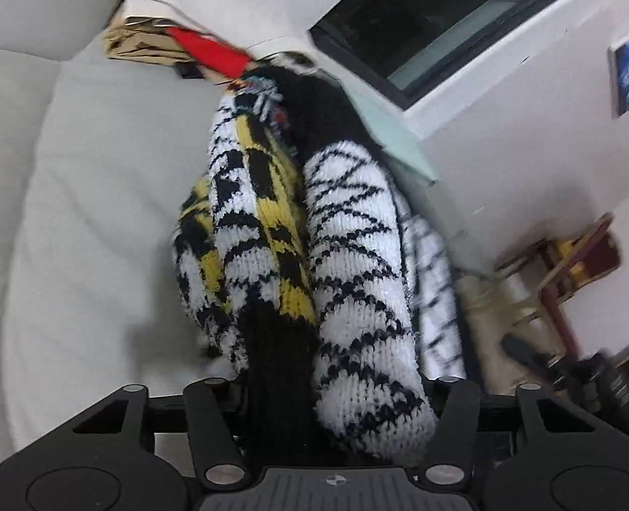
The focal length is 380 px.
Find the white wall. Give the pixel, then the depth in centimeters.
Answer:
(583,79), 102.6 centimeters

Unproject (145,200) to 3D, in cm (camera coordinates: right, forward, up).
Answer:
(-13.2, 27.2, 4.4)

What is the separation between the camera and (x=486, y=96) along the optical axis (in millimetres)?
1042

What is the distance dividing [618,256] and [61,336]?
3.225 meters

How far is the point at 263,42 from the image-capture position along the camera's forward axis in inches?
14.54

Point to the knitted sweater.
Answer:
(315, 242)

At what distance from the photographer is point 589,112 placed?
1.202 meters

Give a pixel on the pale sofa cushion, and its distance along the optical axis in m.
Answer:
(82, 203), 0.254 m

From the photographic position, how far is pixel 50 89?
0.967 ft

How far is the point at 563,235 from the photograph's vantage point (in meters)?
2.440

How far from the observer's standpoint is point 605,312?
7.682ft

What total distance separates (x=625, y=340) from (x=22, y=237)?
11.100 ft

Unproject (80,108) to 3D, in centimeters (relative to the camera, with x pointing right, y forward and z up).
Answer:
(-22.9, 29.8, 14.5)

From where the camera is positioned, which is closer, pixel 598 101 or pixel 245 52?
pixel 245 52

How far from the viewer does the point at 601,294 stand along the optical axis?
2.375 metres

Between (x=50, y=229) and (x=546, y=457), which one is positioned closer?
(x=546, y=457)

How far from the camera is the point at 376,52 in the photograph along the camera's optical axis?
937 millimetres

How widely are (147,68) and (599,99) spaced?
5.305 feet

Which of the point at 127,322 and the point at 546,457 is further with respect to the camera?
the point at 127,322

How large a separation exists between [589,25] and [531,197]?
1.083m
